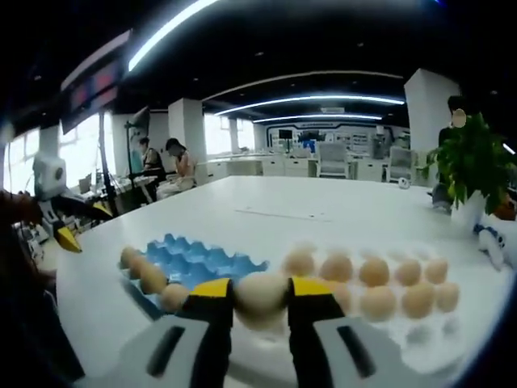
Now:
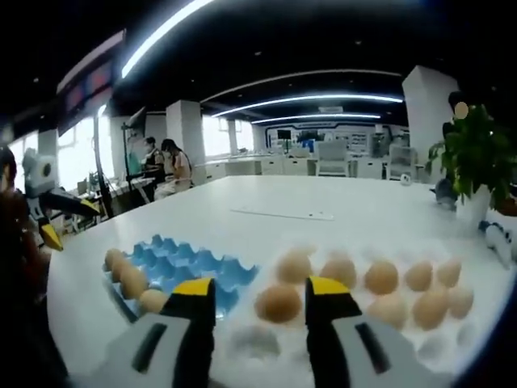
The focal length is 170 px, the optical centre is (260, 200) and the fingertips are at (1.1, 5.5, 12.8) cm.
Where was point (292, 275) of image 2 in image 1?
[297, 270]
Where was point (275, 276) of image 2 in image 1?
[282, 270]
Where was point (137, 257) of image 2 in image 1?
[152, 255]
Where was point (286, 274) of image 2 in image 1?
[292, 269]
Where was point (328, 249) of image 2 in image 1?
[328, 247]
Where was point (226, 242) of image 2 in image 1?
[235, 241]
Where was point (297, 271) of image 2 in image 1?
[302, 266]
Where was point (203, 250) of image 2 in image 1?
[216, 248]
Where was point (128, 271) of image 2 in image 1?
[147, 268]
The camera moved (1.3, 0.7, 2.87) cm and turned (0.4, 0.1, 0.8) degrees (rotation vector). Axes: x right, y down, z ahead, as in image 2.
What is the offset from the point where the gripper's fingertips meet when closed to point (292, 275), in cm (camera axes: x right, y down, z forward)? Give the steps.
In image 1: (297, 270)
Lens distortion: small
With the camera's turn undone = (297, 270) rotated by (-0.4, -0.1, -0.8) degrees = (298, 271)
Shift in x = 298 - 292 = 6 px, too small to triangulate
Depth: about 16.5 cm
Right of the camera: about 3.3 cm
Down from the camera: about 7.9 cm
From the fingertips = (right, down, depth) - fingertips = (3.3, 7.9, 16.5) - (1.1, 5.5, 12.8) = (2.2, 2.4, 3.7) cm
Between the fingers? no
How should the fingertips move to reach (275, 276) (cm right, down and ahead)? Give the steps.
In image 1: (282, 270)
Lens distortion: small
With the camera's turn undone = (282, 270) rotated by (-0.4, -0.1, -0.8) degrees = (283, 271)
Shift in x = 283 - 275 = 8 px, too small to triangulate
Depth: about 17.5 cm
Right of the camera: about 1.6 cm
Down from the camera: about 8.4 cm
From the fingertips = (right, down, depth) - fingertips = (1.6, 8.4, 17.5) - (1.1, 5.5, 12.8) = (0.5, 2.9, 4.7) cm
Between the fingers? no
